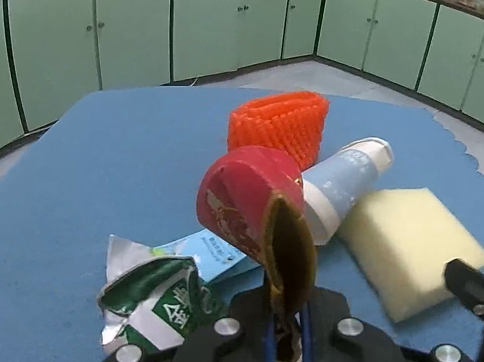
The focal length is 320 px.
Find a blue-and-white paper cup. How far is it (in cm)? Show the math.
Position in the image: (342, 183)
Endpoints: (316, 164), (358, 199)
Span in the image = √((358 - 316)² + (199 - 164)²) = 55 px
Actual span ≈ 3.6 cm
Depth = focal length × actual span / span in the image = 320 × 3.6 / 55 = 20.9 cm
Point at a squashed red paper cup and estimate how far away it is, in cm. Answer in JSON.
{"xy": [250, 208], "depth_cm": 8.7}
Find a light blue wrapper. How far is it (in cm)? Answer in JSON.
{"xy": [209, 254], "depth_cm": 19.5}
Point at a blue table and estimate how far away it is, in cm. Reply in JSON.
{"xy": [29, 224], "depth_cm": 19.9}
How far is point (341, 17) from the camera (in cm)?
220.8
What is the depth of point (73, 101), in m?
1.242
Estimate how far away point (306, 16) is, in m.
2.205
